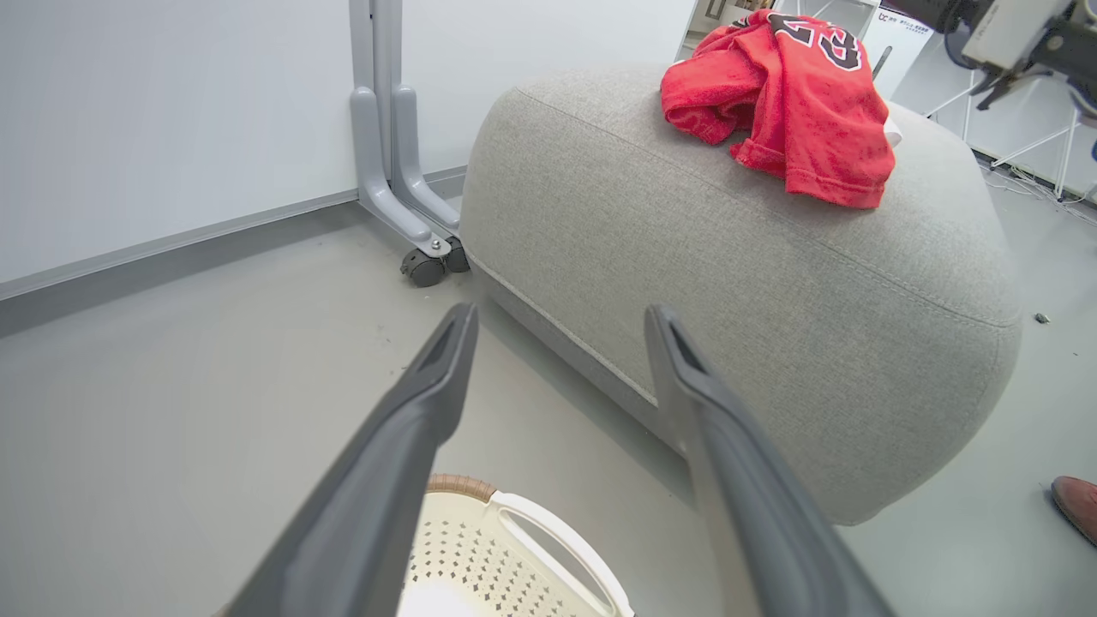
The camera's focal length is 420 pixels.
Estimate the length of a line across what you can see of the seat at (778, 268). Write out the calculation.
Actual size ≈ 51.2 cm
Opposite edges: (485, 120), (1006, 384)
Apparent size = √((1006 - 485)² + (384 - 120)²) = 584 px
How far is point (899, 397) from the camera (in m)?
0.294
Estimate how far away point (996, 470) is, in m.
0.606
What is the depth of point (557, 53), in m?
0.850
